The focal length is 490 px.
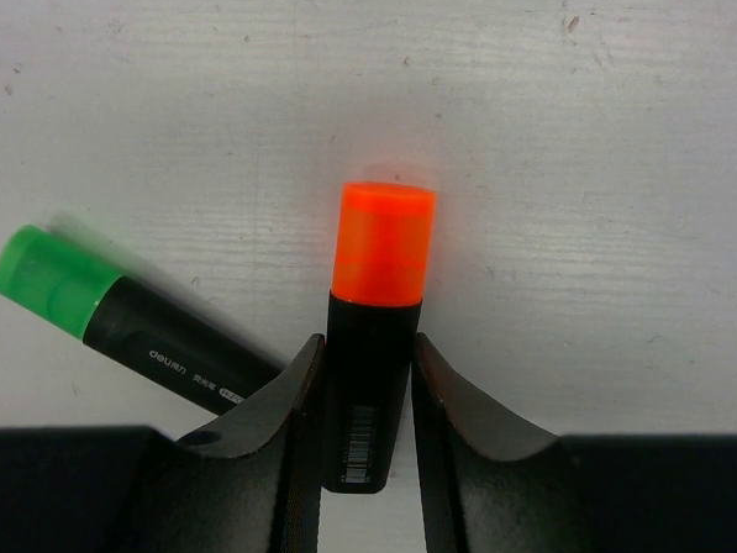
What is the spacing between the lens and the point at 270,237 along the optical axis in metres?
0.152

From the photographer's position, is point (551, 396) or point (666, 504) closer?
point (666, 504)

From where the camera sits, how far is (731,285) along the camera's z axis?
142 mm

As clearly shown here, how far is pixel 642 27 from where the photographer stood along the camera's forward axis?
0.124 meters

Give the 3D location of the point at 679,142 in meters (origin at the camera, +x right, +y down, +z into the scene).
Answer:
(0.086, -0.037, 0.131)

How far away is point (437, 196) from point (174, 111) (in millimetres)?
81

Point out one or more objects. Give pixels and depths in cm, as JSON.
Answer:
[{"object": "orange highlighter", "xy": [378, 284], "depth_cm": 13.5}, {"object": "green highlighter", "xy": [120, 321], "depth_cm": 14.9}]

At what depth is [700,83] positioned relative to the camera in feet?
0.415

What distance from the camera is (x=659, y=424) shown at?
0.159 metres

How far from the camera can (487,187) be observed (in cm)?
14.1

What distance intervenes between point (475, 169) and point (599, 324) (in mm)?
63

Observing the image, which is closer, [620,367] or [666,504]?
[666,504]

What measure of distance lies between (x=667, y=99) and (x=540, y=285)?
0.200 ft

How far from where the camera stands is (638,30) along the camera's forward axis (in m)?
0.124

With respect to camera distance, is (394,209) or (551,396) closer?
(394,209)

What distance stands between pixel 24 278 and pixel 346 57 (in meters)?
0.116

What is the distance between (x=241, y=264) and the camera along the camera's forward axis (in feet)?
0.512

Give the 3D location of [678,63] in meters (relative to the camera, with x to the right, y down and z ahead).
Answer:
(0.082, -0.056, 0.125)
